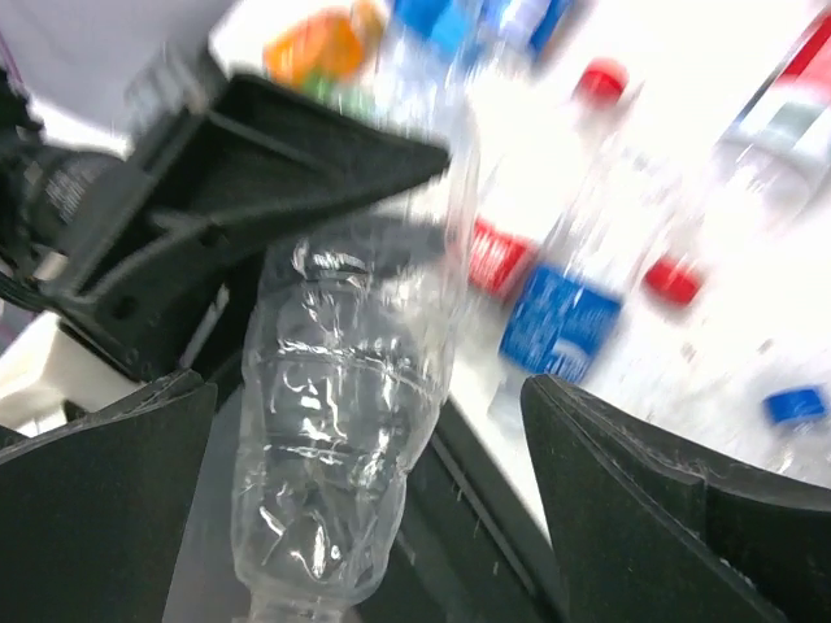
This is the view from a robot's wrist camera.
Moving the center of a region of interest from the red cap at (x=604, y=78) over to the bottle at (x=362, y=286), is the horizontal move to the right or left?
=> Left.
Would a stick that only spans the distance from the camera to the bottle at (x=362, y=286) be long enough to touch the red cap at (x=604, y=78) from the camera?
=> No.
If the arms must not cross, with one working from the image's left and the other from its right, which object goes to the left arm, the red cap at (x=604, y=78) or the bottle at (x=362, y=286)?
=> The bottle.
